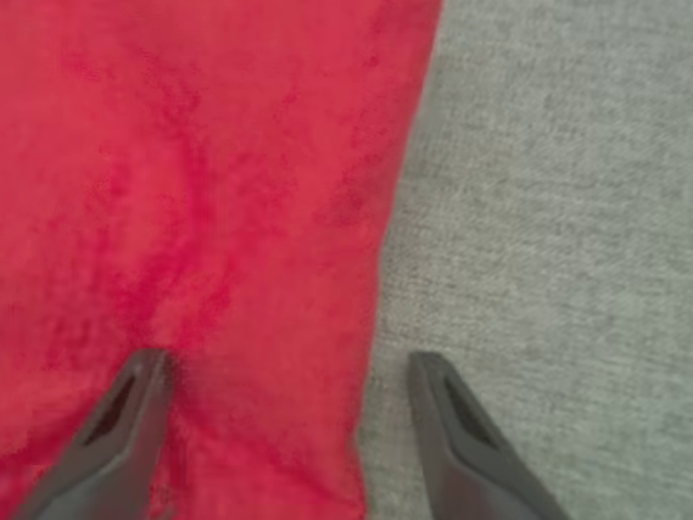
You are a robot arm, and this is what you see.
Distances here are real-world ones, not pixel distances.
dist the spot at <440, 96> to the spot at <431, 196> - 2.1 centimeters
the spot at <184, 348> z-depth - 9.6 centimeters
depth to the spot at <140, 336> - 9.8 centimeters
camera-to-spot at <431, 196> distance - 11.2 centimeters
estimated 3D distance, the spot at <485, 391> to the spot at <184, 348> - 4.9 centimeters
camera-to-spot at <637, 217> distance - 11.0 centimeters
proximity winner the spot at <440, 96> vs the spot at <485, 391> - the spot at <485, 391>
